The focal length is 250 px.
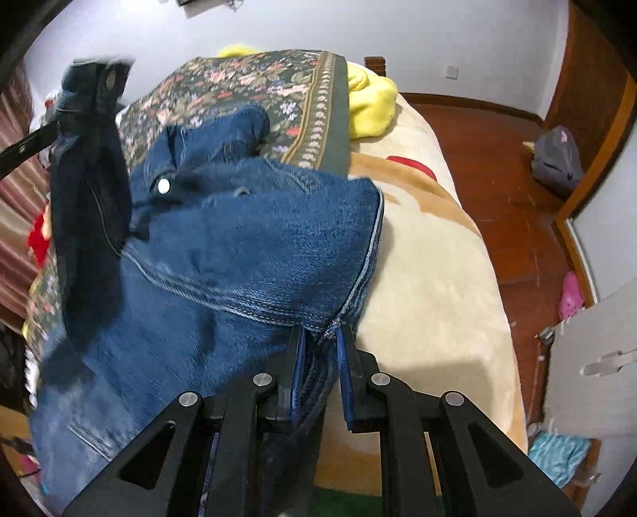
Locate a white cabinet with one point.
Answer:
(589, 378)

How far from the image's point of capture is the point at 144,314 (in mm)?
130

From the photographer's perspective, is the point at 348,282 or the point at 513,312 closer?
the point at 348,282

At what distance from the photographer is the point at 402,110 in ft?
1.21

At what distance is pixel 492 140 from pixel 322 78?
126.0 centimetres

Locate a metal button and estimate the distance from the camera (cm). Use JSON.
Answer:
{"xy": [163, 185], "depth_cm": 24.9}

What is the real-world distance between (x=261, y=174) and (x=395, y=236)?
10.8cm

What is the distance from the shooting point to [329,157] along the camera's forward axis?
0.729 ft

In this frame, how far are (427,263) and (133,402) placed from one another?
0.22m

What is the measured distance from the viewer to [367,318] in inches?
5.55

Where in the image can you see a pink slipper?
(571,296)

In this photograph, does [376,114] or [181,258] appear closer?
[181,258]

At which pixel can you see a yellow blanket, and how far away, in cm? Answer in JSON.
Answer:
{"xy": [370, 103], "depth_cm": 28.9}

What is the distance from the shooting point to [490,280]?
0.17 meters

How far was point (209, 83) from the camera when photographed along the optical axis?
0.47 m

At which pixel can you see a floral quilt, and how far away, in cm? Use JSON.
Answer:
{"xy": [239, 79], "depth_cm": 38.8}

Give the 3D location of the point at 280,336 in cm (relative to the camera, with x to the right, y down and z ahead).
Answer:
(-1.9, 3.3, 11.4)

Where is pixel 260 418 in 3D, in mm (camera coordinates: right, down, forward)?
(-18, 45, 62)

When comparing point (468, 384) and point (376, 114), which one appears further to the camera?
point (376, 114)

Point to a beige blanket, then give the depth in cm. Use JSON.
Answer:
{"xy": [430, 278], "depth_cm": 15.6}

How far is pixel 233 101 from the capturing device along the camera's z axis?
1.026 feet

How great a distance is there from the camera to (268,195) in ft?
0.46

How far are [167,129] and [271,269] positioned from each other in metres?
0.32
